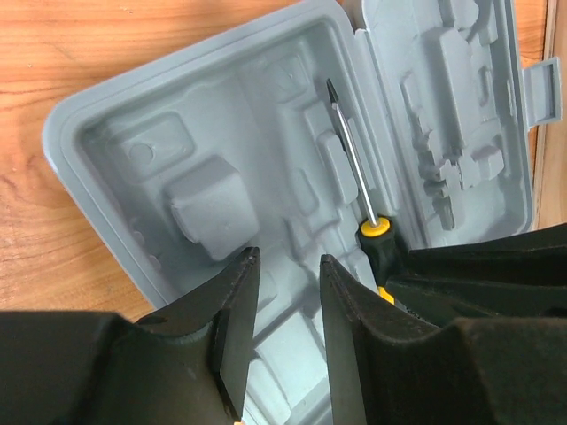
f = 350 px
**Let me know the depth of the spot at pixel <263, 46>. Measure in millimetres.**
129 mm, roughly.

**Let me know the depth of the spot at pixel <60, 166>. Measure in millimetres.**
99 mm, roughly.

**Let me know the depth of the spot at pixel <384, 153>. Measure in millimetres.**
168 mm, roughly.

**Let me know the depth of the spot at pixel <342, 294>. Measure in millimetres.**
94 mm, roughly.

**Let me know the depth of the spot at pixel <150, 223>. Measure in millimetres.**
125 mm, roughly.

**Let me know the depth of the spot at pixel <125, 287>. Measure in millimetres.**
131 mm, roughly.

